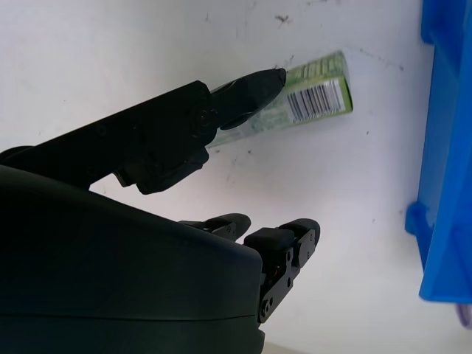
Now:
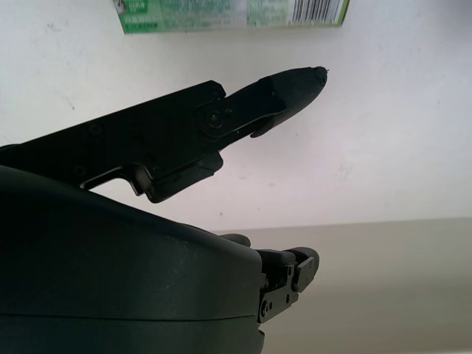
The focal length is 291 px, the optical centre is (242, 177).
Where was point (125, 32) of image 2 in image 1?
hidden
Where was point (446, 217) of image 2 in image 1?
out of view
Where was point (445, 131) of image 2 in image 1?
[395, 314]
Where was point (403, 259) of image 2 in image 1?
out of view
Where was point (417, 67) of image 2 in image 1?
[382, 267]
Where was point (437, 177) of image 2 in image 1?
[383, 344]
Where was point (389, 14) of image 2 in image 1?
[369, 233]
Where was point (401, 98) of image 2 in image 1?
[366, 281]
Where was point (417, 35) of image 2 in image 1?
[386, 251]
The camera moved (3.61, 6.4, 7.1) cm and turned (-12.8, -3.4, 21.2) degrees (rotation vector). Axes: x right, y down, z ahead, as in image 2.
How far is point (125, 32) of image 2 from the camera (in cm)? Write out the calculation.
In image 1: hidden, so can't triangulate
Estimated depth ~ 22.4 cm
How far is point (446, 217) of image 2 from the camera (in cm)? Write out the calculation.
In image 1: out of view, so can't triangulate
Estimated depth ~ 59.2 cm
